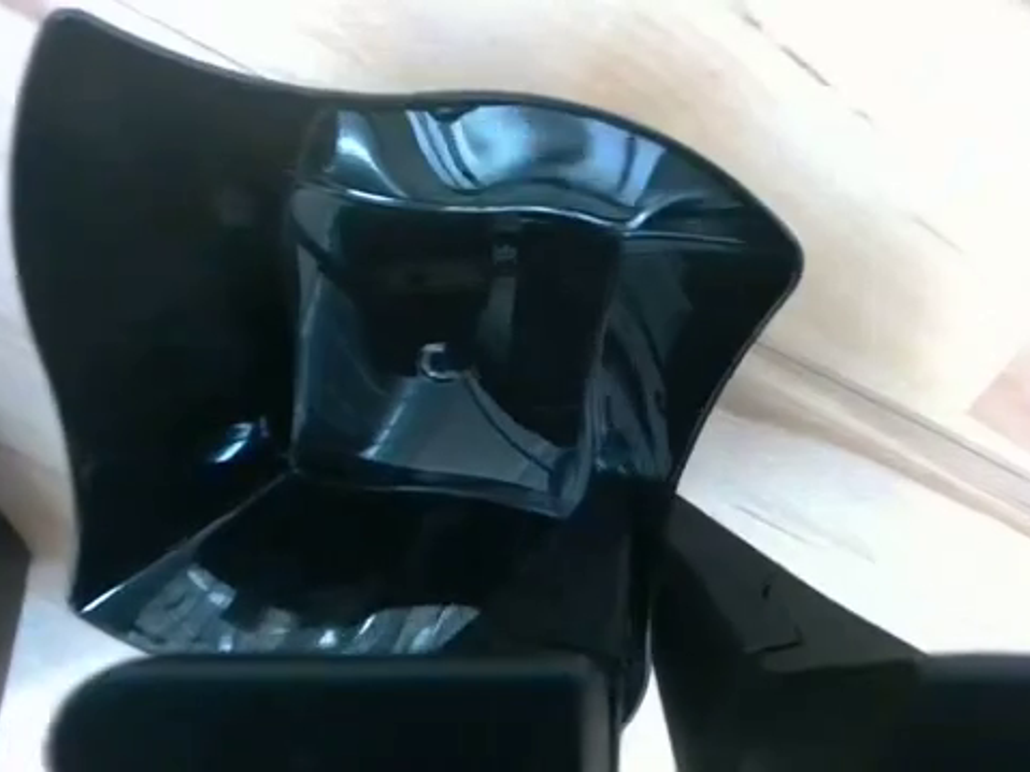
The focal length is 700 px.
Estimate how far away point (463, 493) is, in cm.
11.7
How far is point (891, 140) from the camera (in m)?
0.104
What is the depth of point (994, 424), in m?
0.120
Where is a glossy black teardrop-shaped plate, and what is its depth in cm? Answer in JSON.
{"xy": [401, 308], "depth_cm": 11.0}
